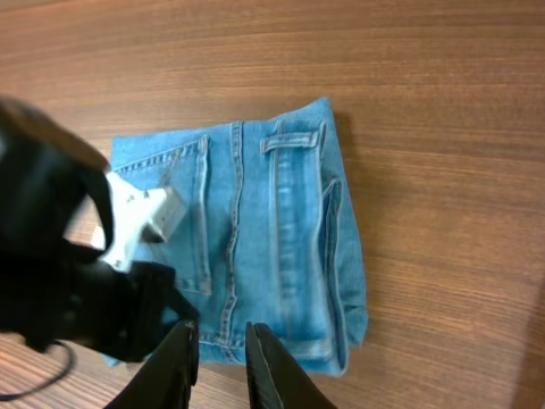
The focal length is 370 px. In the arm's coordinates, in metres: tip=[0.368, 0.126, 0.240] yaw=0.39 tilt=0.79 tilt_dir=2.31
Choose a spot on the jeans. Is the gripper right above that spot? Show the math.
Jeans: pixel (261, 250)
Going straight down, the gripper lands at: (314, 325)
Offset right in the picture ≈ -0.043 m
Offset up in the picture ≈ 0.064 m
Picture right, in the arm's axes = (cos(yaw), sin(yaw)) = (cos(0.39), sin(0.39)) = (0.925, 0.380)
Picture up, in the arm's axes = (-sin(yaw), cos(yaw)) = (-0.380, 0.925)
Move = offset right × picture right + offset up × picture up = -0.043 × (0.925, 0.380) + 0.064 × (-0.380, 0.925) = (-0.064, 0.043) m
Goal = tip + move = (0.368, 0.126) + (-0.064, 0.043) = (0.304, 0.169) m
Distance to move = √((-0.064)² + 0.043²) = 0.077 m
Lined up (within 0.02 m)? 0.077 ≥ 0.02, so no
